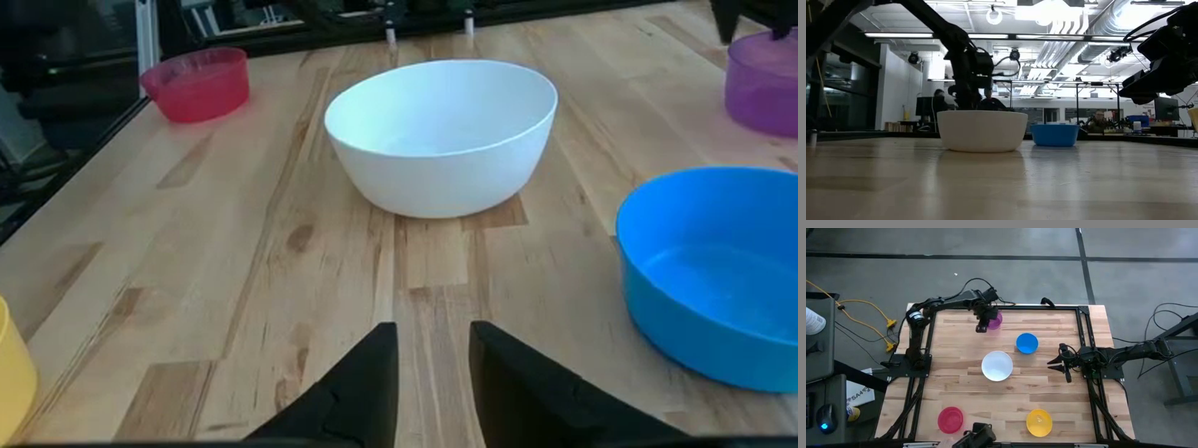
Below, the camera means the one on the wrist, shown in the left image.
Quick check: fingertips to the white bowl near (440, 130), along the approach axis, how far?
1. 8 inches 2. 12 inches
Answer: 2
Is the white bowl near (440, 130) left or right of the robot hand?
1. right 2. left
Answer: 1
